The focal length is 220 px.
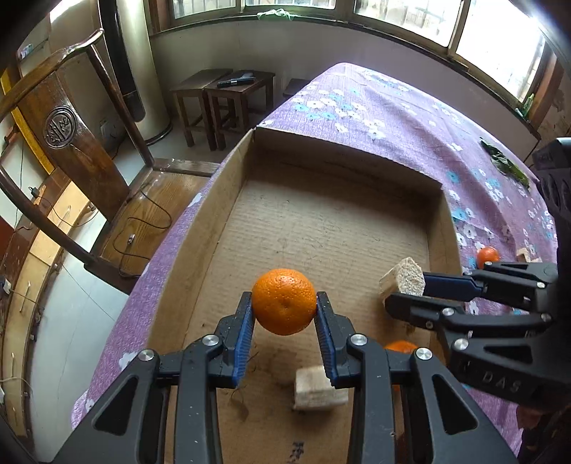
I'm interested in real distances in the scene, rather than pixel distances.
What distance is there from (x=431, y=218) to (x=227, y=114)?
147.4 cm

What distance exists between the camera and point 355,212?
19.4 cm

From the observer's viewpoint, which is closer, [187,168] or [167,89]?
[187,168]

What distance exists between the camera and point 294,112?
27.1 cm

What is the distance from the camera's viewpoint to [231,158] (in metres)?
0.162

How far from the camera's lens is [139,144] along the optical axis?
0.520 m

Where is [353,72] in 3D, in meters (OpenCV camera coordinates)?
(0.169, -0.418, 0.406)

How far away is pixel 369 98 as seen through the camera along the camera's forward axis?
0.341 meters

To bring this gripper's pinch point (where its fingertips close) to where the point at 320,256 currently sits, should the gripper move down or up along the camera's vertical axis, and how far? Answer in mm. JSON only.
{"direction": "up", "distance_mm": 22}

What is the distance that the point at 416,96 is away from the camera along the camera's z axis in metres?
0.393

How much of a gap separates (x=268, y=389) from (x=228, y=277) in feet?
0.278

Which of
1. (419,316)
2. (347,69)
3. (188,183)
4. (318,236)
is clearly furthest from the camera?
(188,183)

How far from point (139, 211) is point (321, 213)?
1.755ft

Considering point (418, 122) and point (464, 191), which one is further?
point (418, 122)

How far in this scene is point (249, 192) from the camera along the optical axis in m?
0.192

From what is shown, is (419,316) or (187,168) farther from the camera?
(187,168)

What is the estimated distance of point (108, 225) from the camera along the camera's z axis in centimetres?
47.4

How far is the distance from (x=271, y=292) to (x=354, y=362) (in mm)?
51

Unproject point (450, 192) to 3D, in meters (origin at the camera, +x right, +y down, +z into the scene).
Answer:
(0.224, -0.065, 0.229)

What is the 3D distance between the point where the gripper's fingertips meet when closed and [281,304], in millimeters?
30

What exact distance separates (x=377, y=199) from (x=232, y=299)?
0.164m

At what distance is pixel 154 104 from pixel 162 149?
0.379 meters

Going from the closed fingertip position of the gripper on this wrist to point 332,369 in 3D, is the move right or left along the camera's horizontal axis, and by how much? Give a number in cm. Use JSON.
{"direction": "right", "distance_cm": 1.7}

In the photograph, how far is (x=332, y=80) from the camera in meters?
0.352

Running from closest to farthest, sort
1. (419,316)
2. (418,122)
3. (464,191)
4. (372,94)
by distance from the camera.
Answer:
(419,316) < (464,191) < (418,122) < (372,94)

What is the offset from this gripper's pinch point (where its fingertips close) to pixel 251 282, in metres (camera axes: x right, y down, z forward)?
(-0.024, -0.004, 0.024)

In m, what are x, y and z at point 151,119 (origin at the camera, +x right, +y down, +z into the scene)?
(-1.012, -0.924, 1.249)
